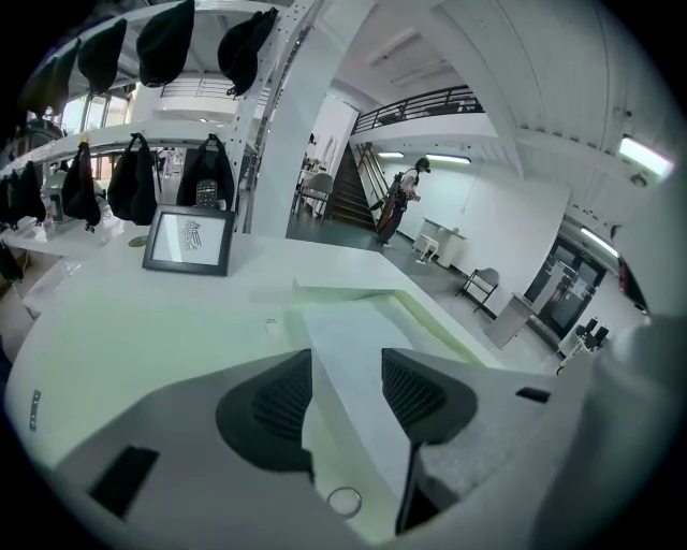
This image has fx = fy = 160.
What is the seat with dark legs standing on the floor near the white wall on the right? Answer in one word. Chair
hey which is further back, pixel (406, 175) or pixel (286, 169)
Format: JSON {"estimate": "pixel (406, 175)"}
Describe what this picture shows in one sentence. A gripper with two dark ridged fingers reaches over a pale table holding a framed line drawing, with shelves of hanging black items on the left and a person standing near a staircase in the background.
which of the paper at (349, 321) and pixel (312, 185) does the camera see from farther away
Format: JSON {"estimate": "pixel (312, 185)"}
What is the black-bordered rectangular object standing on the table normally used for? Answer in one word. Display
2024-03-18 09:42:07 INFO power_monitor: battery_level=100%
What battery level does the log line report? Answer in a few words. 100%
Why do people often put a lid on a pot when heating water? A lid keeps heat in, so the water boils faster.
